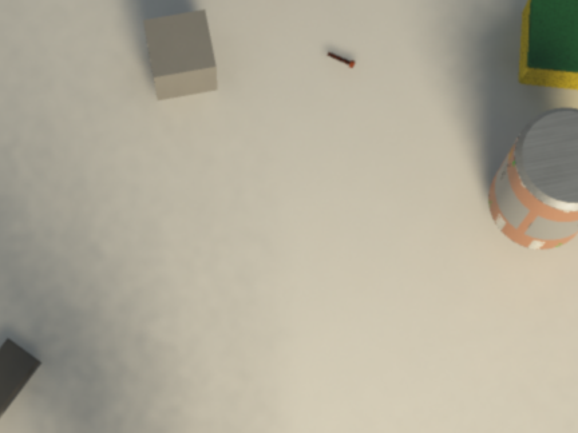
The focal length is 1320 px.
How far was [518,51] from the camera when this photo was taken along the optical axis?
3.422ft

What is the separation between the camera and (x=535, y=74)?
1.012 meters

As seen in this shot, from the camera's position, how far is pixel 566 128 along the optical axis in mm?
909

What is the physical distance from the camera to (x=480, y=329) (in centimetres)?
98.0

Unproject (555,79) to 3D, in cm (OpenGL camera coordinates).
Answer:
(20.3, 10.4, -101.8)

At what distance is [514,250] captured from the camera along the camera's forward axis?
0.998 m

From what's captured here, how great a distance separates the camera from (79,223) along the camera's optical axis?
99.2 centimetres

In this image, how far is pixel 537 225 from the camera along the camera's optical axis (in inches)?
37.05

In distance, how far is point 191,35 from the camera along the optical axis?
0.987m

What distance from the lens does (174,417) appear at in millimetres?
955
